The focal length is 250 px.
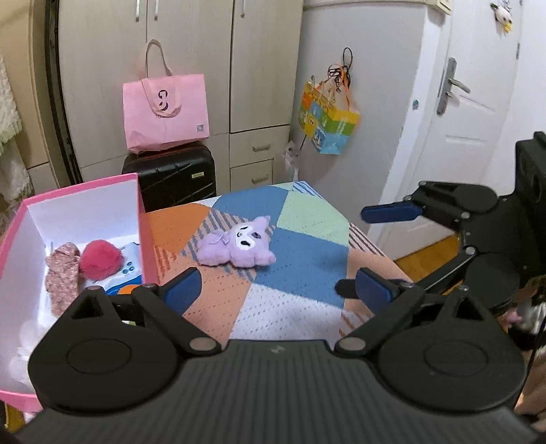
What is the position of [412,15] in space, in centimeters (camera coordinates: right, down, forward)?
(41.3, -58.9, 51.4)

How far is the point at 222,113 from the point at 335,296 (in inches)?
37.41

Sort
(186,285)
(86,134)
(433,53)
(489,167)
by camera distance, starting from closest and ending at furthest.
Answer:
(186,285), (433,53), (86,134), (489,167)

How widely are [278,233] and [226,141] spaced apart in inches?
33.23

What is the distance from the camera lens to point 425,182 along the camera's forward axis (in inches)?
8.33

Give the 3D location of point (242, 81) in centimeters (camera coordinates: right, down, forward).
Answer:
(-14.5, -55.7, 99.2)

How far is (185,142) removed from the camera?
0.865 meters

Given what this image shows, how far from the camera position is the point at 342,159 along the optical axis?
1.006 m

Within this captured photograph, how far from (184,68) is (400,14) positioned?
0.798m

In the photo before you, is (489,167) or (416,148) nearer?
(416,148)

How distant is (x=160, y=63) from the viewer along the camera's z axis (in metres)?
0.763

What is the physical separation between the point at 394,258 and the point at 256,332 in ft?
3.762

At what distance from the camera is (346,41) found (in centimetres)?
80.0

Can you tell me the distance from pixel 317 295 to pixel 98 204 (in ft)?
1.088

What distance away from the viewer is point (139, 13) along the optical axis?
0.598 meters

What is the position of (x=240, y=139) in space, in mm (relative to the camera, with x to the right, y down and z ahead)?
(-169, -335, 1167)

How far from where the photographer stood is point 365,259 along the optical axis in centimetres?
37.4

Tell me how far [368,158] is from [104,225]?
836 mm

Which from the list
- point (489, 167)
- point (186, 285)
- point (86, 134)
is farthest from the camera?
point (489, 167)

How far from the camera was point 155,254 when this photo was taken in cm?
34.1

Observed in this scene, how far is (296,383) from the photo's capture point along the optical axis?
0.045 metres

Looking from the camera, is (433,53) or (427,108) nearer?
(433,53)

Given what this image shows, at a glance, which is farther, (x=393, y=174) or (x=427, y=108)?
(x=393, y=174)
